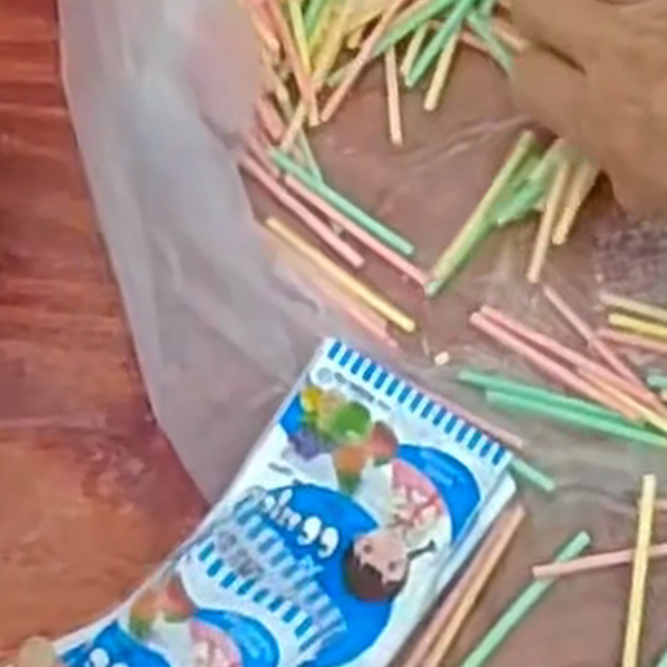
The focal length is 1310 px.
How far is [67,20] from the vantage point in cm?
42.5

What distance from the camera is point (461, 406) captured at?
426 millimetres

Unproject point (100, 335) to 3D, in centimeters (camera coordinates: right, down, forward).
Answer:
(-7.9, 0.0, 45.4)

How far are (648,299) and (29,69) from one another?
9.49 inches

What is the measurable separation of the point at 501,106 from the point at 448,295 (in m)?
0.073

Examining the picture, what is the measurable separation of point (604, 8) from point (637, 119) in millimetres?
43

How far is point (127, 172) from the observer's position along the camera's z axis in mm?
428

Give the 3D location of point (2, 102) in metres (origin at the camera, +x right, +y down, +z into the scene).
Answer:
(-0.121, -0.085, 0.482)

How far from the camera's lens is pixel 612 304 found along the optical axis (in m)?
0.435

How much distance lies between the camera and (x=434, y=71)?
0.463m

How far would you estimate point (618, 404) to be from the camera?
1.398 feet

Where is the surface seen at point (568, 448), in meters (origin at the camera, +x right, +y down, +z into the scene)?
(0.075, 0.036, 0.418)

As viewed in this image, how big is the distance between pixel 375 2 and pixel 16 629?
24.6cm

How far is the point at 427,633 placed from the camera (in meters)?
0.410

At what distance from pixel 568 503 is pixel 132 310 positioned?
152 millimetres

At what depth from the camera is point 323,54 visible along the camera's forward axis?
0.467 m

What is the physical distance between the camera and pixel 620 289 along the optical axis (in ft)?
1.448

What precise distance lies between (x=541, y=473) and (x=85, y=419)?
0.152 metres
